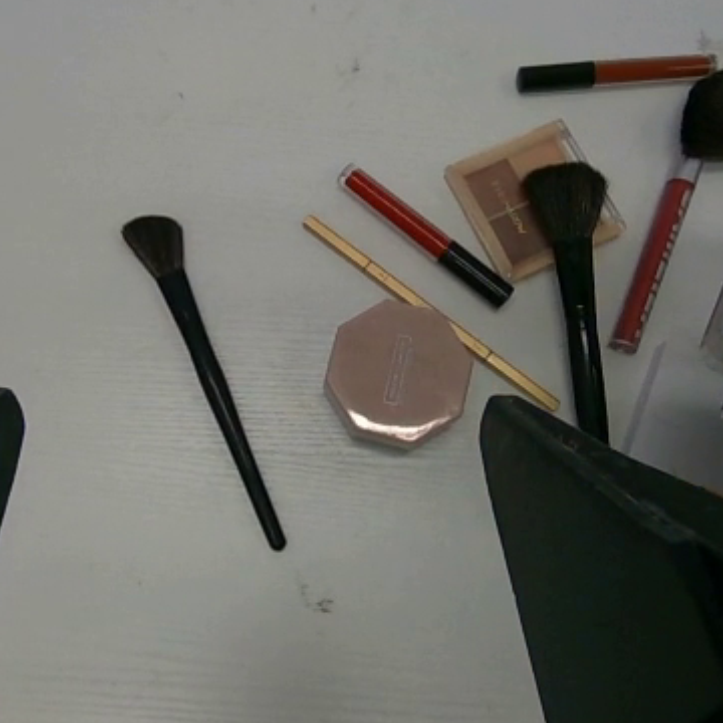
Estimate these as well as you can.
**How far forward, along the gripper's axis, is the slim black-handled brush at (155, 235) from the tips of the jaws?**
19.7 cm

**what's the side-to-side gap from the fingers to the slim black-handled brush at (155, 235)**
left: 5.7 cm

